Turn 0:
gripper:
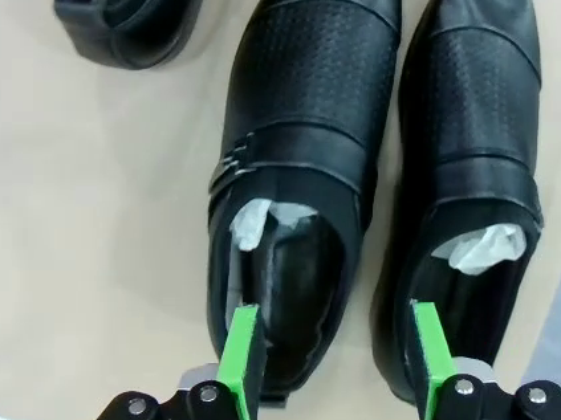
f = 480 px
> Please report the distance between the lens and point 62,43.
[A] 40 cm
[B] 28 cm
B
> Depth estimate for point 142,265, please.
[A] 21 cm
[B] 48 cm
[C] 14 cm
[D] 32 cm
D
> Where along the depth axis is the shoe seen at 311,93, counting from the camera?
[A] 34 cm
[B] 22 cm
B
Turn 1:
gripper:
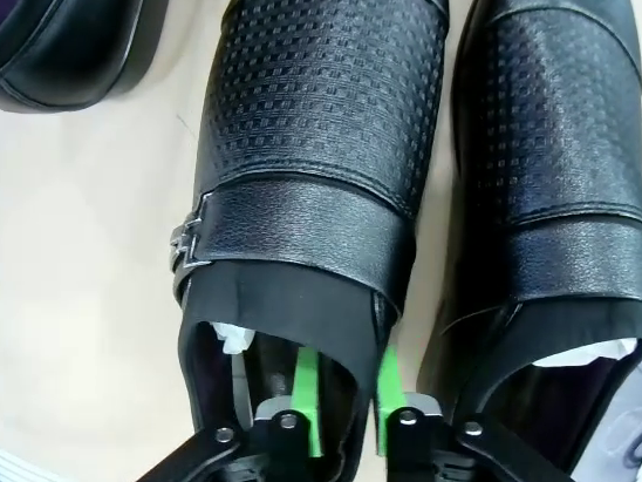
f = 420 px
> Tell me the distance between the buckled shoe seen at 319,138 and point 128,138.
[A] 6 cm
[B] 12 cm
B
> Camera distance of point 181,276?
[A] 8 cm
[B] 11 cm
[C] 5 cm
B
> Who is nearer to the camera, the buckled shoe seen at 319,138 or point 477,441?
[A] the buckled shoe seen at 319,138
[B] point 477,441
B
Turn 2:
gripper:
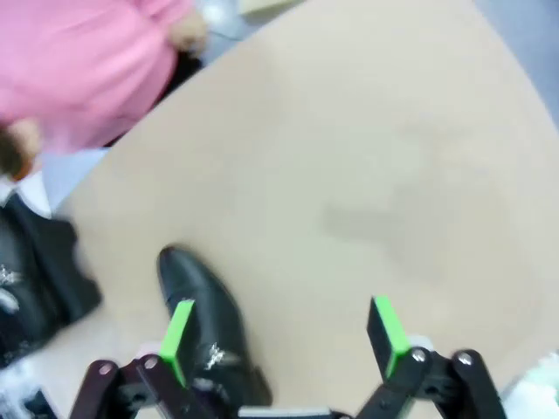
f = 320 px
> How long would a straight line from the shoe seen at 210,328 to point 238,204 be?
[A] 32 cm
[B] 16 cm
B
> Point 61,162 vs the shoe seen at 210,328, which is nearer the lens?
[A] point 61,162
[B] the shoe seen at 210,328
B
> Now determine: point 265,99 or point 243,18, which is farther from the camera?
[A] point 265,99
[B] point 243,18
B
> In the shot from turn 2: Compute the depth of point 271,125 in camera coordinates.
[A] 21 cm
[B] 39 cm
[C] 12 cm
B
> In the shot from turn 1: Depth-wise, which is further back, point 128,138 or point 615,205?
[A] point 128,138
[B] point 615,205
A
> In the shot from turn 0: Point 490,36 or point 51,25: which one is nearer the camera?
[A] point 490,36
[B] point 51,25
A
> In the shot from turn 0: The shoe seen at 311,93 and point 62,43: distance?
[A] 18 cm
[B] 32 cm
A
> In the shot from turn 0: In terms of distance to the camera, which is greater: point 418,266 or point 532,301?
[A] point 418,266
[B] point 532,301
B
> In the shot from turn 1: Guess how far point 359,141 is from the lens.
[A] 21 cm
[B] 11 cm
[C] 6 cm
B
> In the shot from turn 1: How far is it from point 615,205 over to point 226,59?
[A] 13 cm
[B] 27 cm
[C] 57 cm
A
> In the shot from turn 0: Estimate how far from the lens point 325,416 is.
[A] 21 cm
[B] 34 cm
B
